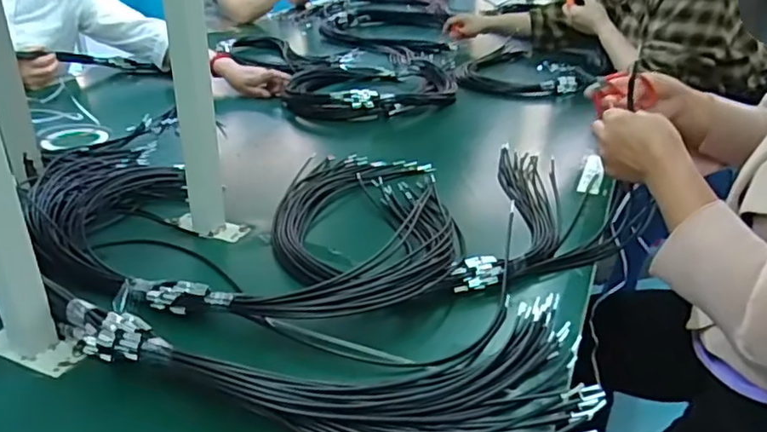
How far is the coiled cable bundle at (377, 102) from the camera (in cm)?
133.1
